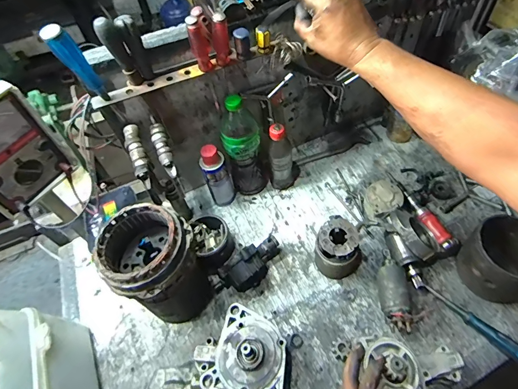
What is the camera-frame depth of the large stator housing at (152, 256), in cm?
58.7
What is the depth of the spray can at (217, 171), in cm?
74.3
